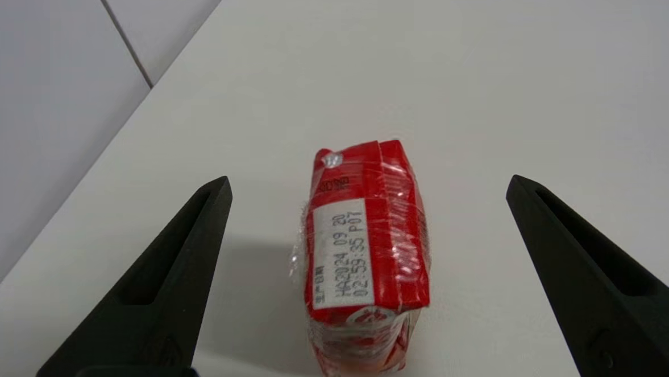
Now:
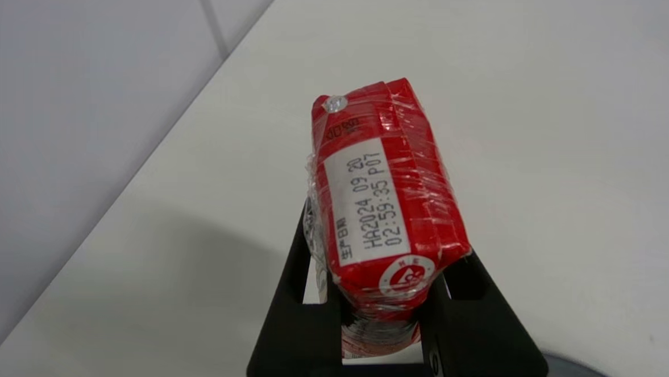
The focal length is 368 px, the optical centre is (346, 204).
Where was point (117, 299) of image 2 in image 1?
out of view
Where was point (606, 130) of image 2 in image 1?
[667, 120]
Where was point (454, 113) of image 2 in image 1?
[468, 128]
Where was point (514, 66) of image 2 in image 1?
[522, 60]
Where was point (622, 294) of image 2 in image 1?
out of view
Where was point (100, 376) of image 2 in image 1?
out of view
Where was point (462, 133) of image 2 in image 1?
[487, 152]
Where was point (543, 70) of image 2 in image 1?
[558, 61]
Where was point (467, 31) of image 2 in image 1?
[450, 28]
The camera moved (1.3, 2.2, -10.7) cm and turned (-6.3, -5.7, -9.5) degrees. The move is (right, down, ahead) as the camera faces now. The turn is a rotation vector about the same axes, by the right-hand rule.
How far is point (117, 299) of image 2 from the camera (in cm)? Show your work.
Same point in image 1: out of view, so can't triangulate
Depth ~ 25.8 cm
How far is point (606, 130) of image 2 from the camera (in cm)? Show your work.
Same point in image 1: (667, 120)
Lens distortion: small
With the camera's turn undone = (667, 120) rotated by (6.3, 5.7, 9.5) degrees = (762, 131)
Disparity in x = 762 - 606 = 156 px
Pixels from centre = 762 - 346 = 416 px
Depth = (focal length * move right - pixels from centre * move ahead) / disparity = (368 * 1.3 - 416 * (-10.7)) / 156 = (478.4 - (-4451.2)) / 156 = 4929.6 / 156 = 31.6 cm
